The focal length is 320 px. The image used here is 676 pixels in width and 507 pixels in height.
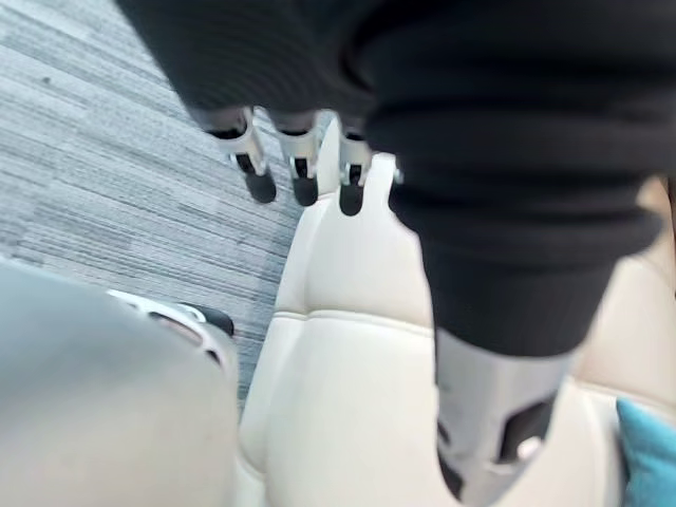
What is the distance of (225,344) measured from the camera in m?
0.154

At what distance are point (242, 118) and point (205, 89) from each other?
33 millimetres

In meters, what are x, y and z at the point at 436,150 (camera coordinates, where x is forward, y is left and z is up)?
(0.047, -0.013, 0.017)

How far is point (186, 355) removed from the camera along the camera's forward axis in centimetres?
12.6

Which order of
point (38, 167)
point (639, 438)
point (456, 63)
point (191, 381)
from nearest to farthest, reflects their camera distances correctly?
point (456, 63), point (191, 381), point (639, 438), point (38, 167)

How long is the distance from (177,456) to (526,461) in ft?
0.365

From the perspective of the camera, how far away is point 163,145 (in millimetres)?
548

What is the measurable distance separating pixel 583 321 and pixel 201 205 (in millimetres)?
598

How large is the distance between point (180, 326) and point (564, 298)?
0.446ft

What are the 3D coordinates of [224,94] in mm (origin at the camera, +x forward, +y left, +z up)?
(70, 27, 37)

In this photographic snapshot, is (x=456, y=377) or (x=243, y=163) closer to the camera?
(x=456, y=377)

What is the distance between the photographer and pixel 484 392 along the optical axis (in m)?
0.065

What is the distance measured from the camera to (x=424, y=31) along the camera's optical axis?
42 mm

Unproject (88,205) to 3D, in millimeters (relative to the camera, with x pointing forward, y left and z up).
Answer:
(489, 394, 89)

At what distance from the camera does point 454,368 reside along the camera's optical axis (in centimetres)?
6.6

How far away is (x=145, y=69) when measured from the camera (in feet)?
1.817

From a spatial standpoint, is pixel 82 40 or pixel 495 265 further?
pixel 82 40

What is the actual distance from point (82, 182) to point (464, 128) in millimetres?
623

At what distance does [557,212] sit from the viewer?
1.75 inches

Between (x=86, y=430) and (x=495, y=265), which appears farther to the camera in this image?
(x=86, y=430)

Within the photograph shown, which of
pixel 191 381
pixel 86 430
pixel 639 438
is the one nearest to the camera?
pixel 86 430

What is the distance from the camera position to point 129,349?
108 mm

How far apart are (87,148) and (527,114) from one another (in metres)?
0.648
